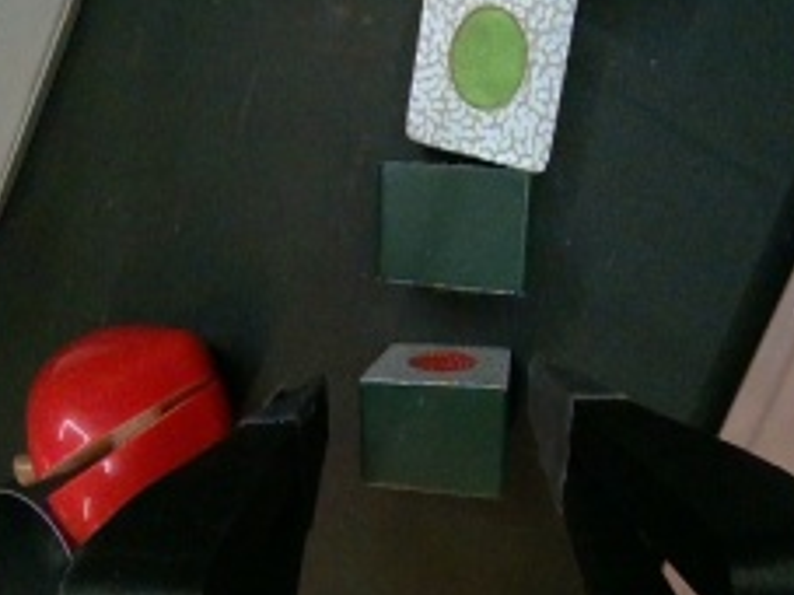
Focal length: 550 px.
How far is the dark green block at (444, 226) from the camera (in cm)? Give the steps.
Real size: about 3.5 cm
Endpoints: (382, 223), (526, 232)
Apparent size = sqrt((526 - 382)^2 + (232 - 223)^2) = 144 px
Distance from the camera = focal length * real size / apparent size = 550 * 3.5 / 144 = 13.4 cm
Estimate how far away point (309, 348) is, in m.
0.191
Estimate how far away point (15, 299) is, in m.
0.220
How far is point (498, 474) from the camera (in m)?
0.135
